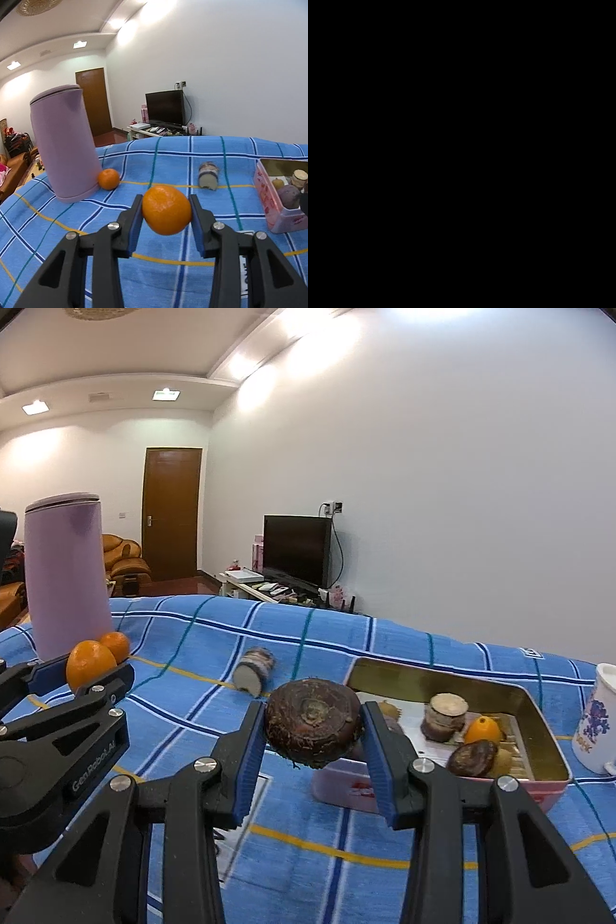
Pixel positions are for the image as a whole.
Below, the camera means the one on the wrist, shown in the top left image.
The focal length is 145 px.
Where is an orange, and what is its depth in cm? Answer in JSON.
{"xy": [166, 210], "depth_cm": 9.2}
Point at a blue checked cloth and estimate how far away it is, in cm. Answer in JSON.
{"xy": [170, 272], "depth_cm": 12.7}
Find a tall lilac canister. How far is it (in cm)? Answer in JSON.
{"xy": [63, 146], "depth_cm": 21.7}
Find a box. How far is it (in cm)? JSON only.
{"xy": [281, 220], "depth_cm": 13.5}
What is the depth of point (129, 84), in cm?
267.5
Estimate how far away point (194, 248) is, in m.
0.155
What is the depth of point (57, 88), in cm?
17.9
